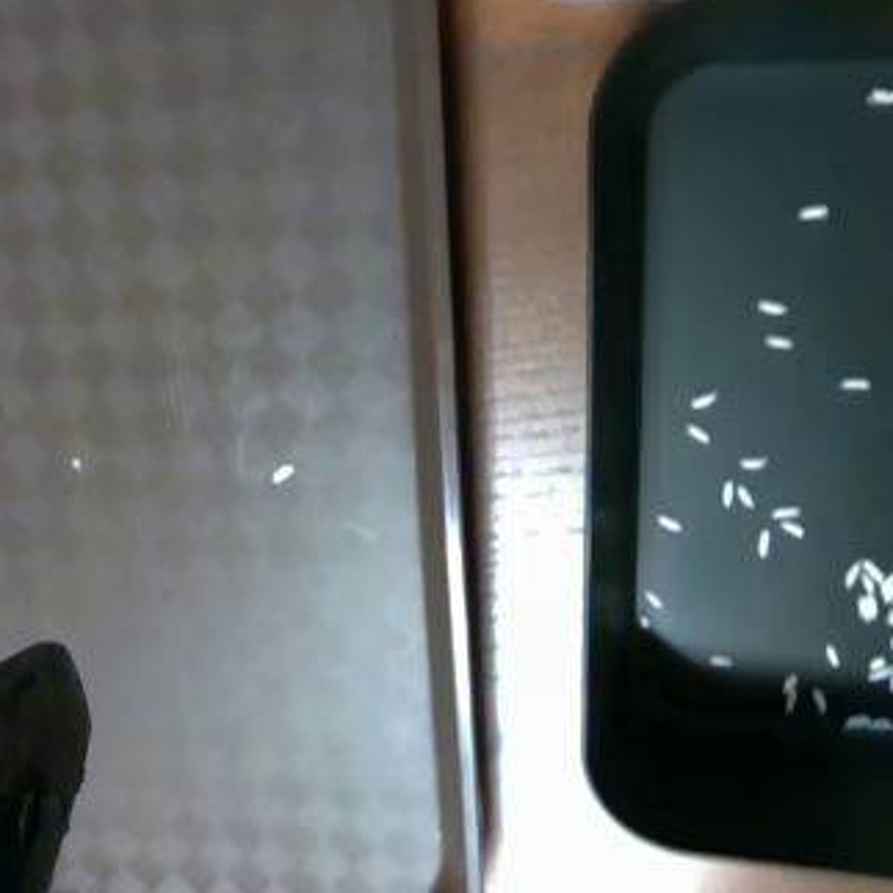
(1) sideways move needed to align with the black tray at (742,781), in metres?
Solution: Around 0.058 metres right.
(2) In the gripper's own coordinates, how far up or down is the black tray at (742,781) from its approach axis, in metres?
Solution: Shift 0.111 metres down.
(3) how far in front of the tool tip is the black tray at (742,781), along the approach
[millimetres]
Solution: Something like 92 millimetres.
